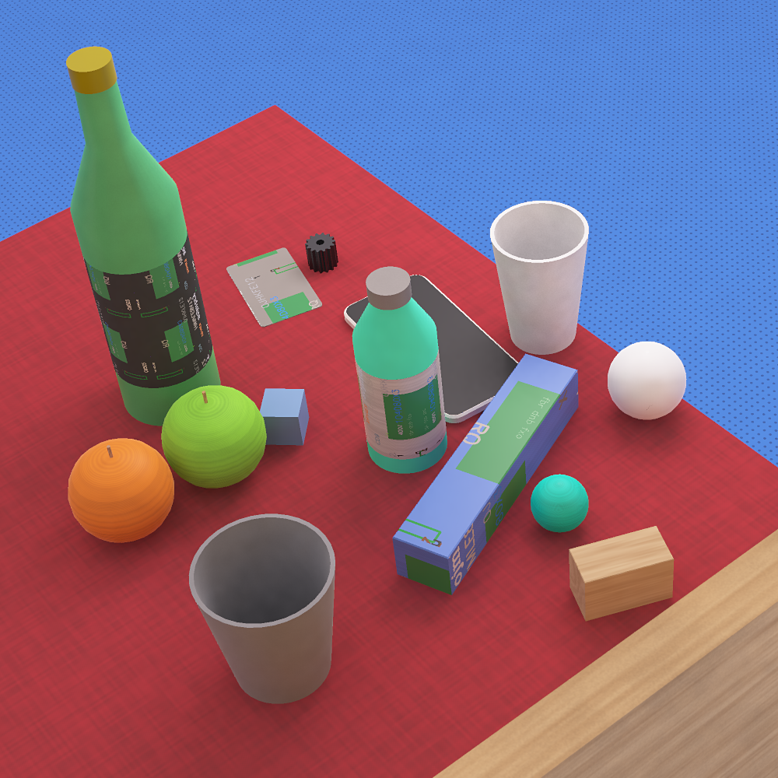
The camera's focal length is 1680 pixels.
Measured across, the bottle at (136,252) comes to 7.4cm.
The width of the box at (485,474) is 5.5cm.
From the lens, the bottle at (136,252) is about 116.0cm away.
